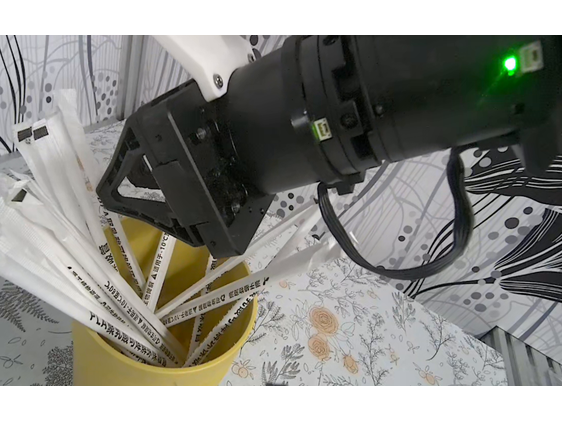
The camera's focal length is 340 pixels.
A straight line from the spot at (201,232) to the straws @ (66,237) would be 7 cm long.
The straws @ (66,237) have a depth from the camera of 14 cm.
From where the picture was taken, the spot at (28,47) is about 42 cm away.
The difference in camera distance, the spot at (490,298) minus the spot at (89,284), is 42 cm.
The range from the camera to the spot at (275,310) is 43 cm.
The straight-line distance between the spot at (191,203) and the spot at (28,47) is 47 cm.
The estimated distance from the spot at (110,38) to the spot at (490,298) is 72 cm.
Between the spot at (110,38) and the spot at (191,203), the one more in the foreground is the spot at (191,203).
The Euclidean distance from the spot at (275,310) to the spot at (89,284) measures 30 cm.
